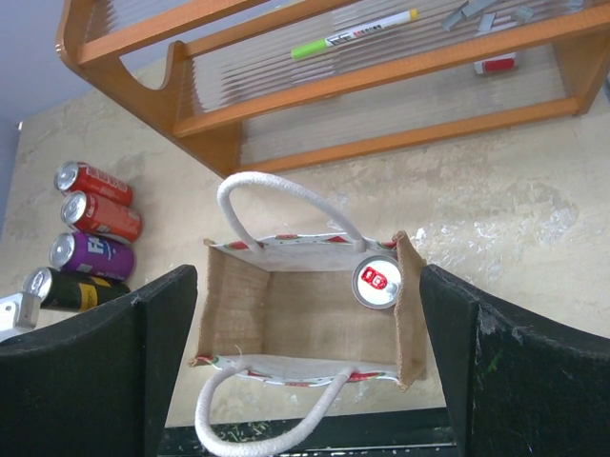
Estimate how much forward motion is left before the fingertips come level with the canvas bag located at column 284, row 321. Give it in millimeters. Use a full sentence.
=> For the fingertips to be even with the canvas bag located at column 284, row 321, the arm must advance 146 mm.
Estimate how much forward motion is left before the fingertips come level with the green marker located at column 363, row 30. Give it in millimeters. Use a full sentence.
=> For the fingertips to be even with the green marker located at column 363, row 30, the arm must advance 339 mm.
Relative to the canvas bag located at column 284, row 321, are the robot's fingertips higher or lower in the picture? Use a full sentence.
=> The robot's fingertips are higher in the picture.
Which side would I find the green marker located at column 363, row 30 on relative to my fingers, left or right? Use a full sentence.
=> For alignment with the green marker located at column 363, row 30, the direction of travel is right.
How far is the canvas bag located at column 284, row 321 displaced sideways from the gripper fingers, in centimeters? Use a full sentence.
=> The sideways correction needed to align the end effector with the canvas bag located at column 284, row 321 is 3.5 cm to the left.
